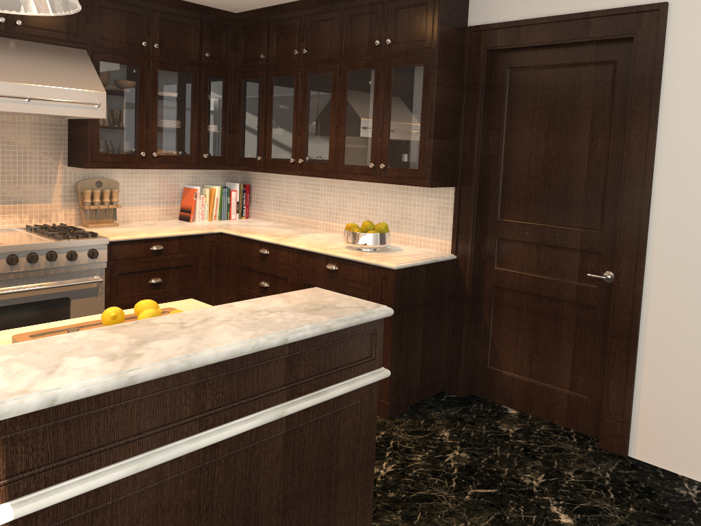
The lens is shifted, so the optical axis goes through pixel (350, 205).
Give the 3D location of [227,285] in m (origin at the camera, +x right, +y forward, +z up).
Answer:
(-0.93, 4.55, -0.60)

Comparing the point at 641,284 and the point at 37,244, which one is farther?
the point at 37,244

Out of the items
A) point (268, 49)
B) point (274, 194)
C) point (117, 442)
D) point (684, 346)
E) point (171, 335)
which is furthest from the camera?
point (274, 194)

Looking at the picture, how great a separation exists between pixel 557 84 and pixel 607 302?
1.25 metres

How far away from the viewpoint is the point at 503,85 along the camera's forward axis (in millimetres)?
3687

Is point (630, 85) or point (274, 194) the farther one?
point (274, 194)

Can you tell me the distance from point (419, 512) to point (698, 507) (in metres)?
1.29

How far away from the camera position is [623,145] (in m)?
3.22

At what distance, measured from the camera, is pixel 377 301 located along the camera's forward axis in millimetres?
3526

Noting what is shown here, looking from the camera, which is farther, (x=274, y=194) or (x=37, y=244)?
(x=274, y=194)

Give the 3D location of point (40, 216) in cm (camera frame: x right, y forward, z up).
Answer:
(-215, 419, -7)

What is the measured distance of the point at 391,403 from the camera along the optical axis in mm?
3499

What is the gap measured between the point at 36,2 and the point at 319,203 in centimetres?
343

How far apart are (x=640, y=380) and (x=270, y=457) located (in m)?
2.38

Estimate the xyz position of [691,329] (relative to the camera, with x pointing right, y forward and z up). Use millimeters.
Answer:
(1669, 2962, -604)

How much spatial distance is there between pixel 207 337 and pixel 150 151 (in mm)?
3305

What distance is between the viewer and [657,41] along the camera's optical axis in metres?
3.00

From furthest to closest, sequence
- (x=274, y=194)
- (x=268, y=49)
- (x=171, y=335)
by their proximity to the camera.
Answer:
1. (x=274, y=194)
2. (x=268, y=49)
3. (x=171, y=335)

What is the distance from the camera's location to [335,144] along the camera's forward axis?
4150 millimetres

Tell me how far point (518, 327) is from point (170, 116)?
114 inches

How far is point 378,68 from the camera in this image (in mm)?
3861

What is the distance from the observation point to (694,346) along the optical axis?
2.95m

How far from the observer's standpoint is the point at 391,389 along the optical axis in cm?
351
